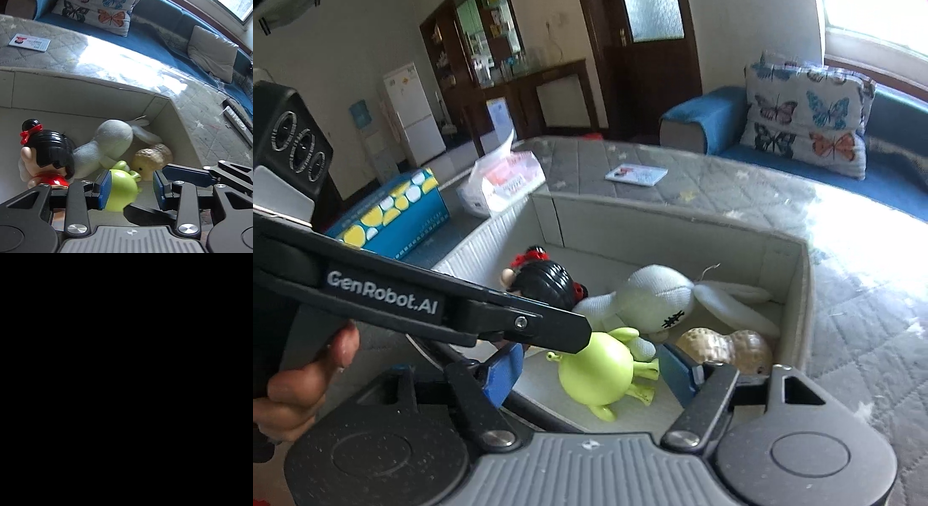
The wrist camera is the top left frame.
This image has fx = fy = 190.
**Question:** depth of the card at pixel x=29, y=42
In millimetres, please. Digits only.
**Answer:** 342

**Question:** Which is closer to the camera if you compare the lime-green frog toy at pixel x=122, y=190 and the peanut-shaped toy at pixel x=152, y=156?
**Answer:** lime-green frog toy

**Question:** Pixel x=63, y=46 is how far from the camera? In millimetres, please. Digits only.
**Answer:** 387

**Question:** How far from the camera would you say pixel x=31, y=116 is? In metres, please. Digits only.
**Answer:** 0.247

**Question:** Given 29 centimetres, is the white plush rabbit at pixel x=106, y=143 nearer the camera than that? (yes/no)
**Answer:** Yes.

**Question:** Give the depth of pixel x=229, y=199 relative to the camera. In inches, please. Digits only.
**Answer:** 3.2

